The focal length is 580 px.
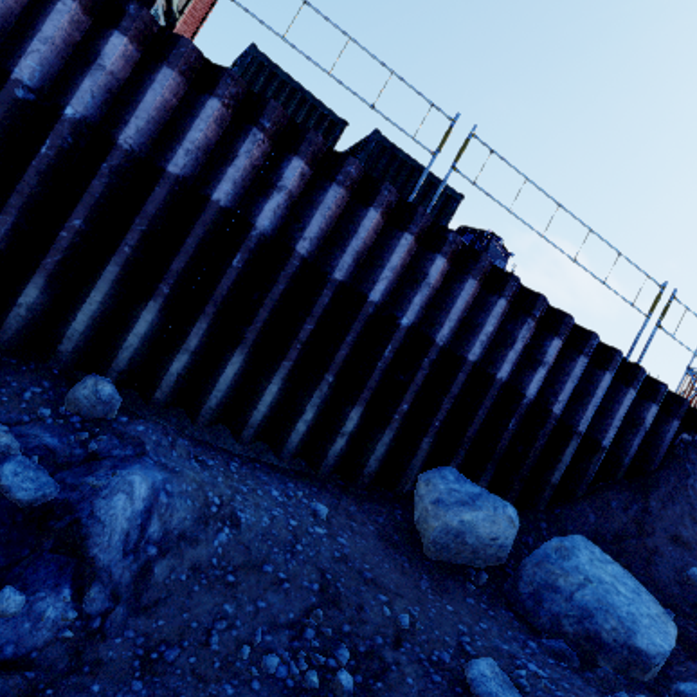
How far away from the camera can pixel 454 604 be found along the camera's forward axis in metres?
5.18

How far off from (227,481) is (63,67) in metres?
4.23

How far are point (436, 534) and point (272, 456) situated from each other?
2.00 metres

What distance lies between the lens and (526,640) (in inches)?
194

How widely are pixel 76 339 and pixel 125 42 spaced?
9.53ft

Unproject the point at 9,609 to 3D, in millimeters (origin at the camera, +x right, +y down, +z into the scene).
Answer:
(-2004, 1554, 3571)

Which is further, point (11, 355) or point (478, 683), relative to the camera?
point (11, 355)

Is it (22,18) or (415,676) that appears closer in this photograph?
(415,676)

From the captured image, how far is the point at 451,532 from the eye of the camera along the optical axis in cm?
574

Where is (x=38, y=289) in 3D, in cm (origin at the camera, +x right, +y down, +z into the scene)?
(-293, -57, 565)

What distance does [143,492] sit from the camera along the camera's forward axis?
175 inches

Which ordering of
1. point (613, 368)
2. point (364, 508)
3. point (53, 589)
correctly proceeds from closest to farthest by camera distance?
point (53, 589)
point (364, 508)
point (613, 368)

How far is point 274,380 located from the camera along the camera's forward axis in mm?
6410

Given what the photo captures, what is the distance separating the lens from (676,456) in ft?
26.5

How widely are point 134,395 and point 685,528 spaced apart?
691 centimetres

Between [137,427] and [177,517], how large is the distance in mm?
1053

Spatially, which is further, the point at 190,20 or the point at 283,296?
the point at 190,20

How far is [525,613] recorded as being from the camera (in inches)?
215

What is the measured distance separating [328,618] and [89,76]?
208 inches

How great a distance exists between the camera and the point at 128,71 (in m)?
5.76

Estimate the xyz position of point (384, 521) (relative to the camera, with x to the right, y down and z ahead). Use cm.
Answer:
(41, 186, 623)

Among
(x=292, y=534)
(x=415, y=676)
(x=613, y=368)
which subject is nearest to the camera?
(x=415, y=676)

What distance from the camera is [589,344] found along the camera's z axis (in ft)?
24.9
